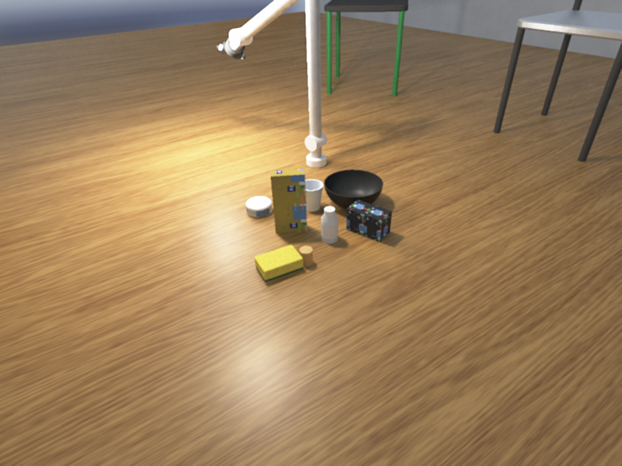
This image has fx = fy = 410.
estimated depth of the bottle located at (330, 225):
116 cm
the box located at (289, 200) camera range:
118 cm
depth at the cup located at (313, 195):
130 cm
